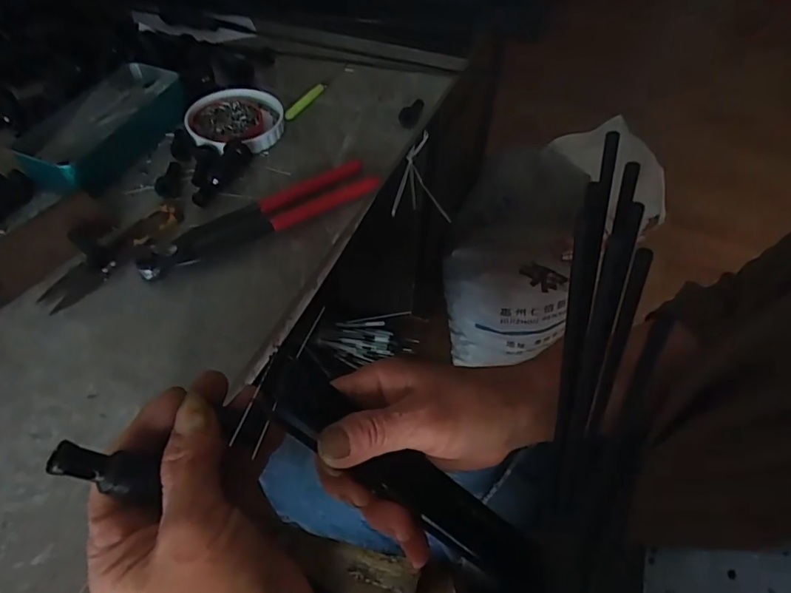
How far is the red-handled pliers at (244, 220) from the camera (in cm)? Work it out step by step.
Opposite edges: (140, 275), (375, 177)
Real size across the line of sight ≈ 20.1 cm
Size in the image = √((375 − 140)² + (275 − 177)²) = 255 px
Focal length ≈ 510 px
Distance = focal length × real size / size in the image = 510 × 20.1 / 255 = 40.2 cm
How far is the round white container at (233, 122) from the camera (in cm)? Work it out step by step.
Opposite edges: (183, 121), (284, 121)
Real size across the line of sight ≈ 9.8 cm
Size in the image = 284 − 183 = 101 px
Distance = focal length × real size / size in the image = 510 × 9.8 / 101 = 49.5 cm
